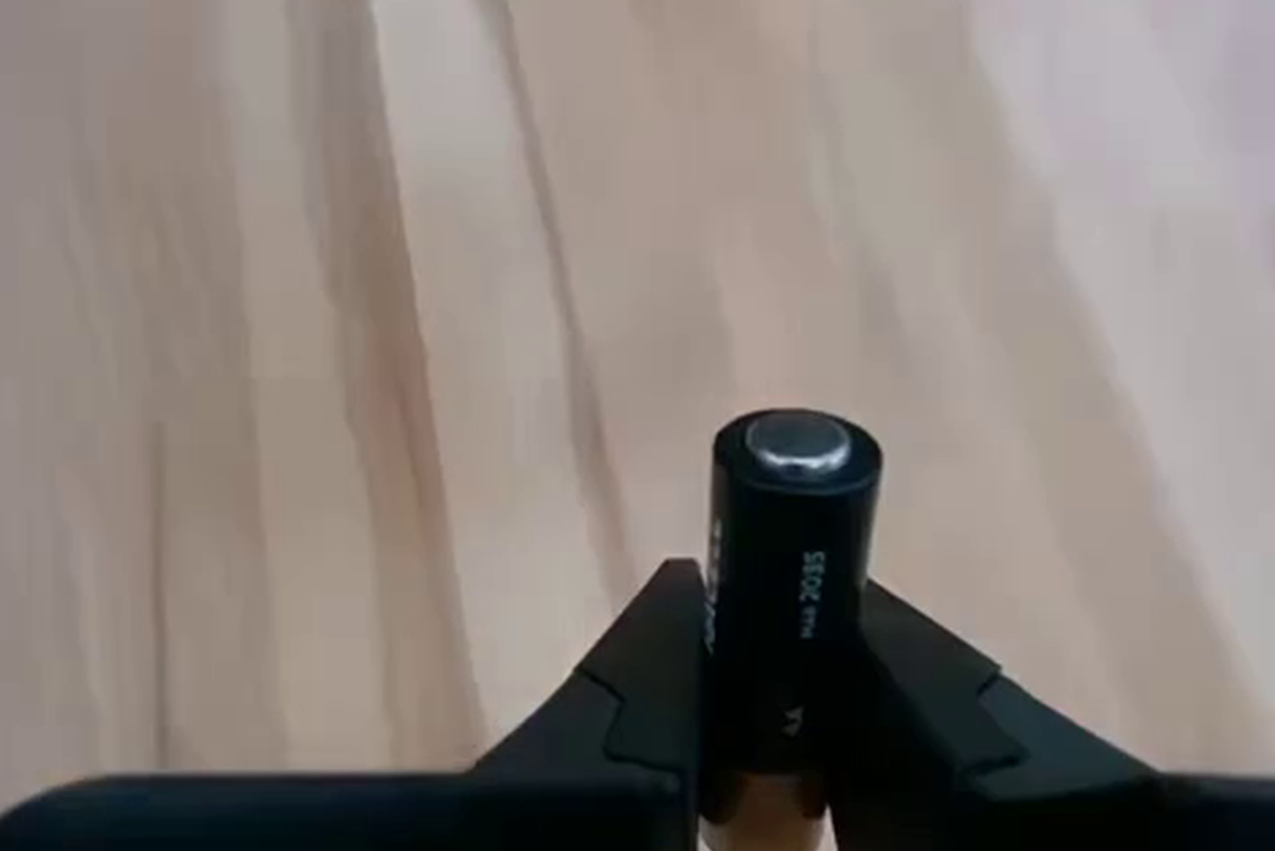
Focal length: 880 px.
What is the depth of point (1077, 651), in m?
0.269
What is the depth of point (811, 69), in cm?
33.4
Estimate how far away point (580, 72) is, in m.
0.307
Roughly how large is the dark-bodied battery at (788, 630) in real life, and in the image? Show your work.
Physical span ≈ 3.5 cm
Edges: (782, 774), (798, 412)
Span in pixels = √((798 − 782)² + (774 − 412)²) = 362 px
